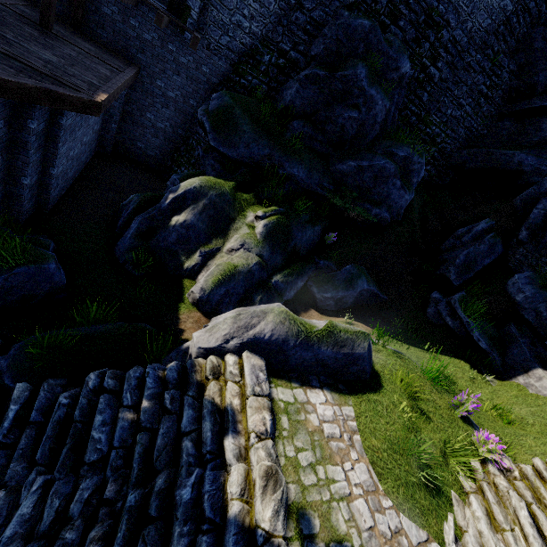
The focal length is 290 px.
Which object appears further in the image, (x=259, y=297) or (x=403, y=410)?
(x=259, y=297)

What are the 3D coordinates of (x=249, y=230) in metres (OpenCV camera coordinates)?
(-0.83, -1.46, 9.56)

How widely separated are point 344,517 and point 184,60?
52.3 feet

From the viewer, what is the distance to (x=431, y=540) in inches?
181

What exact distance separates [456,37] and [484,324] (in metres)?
13.7

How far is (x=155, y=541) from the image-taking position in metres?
3.43

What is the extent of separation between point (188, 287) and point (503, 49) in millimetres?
19526

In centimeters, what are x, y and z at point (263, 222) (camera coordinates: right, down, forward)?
(-35, -173, 953)

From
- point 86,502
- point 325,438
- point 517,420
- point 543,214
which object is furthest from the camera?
point 543,214

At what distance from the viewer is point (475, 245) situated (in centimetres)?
1314

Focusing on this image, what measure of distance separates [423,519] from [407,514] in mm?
335

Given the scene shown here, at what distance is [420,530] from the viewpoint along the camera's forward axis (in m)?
4.62

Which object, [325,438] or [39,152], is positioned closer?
[325,438]

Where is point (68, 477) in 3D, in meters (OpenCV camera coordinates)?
(-2.81, 2.78, 3.95)

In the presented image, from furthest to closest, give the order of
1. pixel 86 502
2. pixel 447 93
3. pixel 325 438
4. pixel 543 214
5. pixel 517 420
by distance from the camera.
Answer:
pixel 447 93 > pixel 543 214 > pixel 517 420 > pixel 325 438 > pixel 86 502

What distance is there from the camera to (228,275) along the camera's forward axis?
343 inches

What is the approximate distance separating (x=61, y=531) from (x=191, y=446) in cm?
163

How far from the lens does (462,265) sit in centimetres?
1276

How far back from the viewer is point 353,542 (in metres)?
3.93

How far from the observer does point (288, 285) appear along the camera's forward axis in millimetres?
10171

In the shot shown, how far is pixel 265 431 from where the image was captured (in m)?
4.42

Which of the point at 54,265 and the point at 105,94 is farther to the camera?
the point at 105,94

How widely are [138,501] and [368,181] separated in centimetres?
1228
